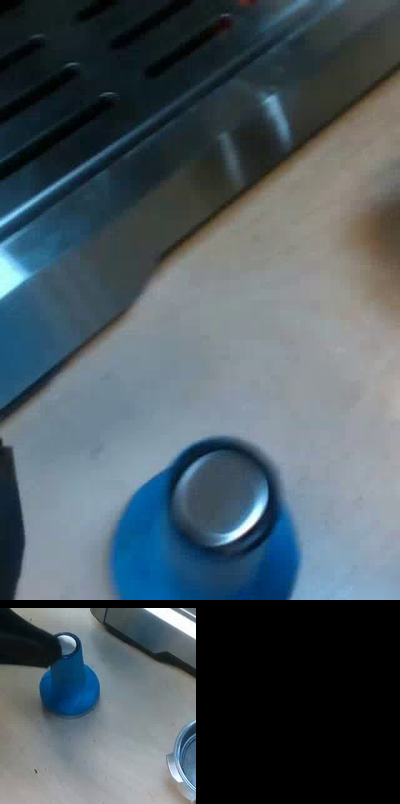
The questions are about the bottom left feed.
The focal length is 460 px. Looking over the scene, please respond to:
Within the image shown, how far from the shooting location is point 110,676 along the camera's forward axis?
1.331 feet

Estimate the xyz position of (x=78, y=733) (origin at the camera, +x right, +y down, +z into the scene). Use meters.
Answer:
(-0.016, 0.022, 0.380)

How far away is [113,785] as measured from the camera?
35.9 centimetres

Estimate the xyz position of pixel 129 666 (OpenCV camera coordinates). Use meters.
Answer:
(0.028, -0.035, 0.411)

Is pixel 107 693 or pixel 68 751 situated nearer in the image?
pixel 68 751

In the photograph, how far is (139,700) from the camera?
394mm

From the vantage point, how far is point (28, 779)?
0.360 m

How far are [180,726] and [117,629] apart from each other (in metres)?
0.100

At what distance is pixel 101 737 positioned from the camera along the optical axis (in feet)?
1.240

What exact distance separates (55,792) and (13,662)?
0.120 metres

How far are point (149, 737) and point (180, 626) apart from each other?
0.091 meters

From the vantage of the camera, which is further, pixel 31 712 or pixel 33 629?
pixel 31 712

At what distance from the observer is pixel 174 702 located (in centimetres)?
39.4

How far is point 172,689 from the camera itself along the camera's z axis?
400 mm

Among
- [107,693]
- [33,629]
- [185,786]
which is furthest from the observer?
[107,693]

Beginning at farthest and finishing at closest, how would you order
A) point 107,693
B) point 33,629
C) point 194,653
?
point 107,693 → point 194,653 → point 33,629

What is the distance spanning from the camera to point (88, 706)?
0.378m

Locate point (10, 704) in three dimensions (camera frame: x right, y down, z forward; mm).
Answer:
(-74, -1, 392)

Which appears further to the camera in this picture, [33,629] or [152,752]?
[152,752]

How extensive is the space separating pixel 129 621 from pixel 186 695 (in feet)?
0.258

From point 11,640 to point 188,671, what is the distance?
0.197 m

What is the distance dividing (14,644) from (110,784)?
14.5 cm

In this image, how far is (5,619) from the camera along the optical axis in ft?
0.821
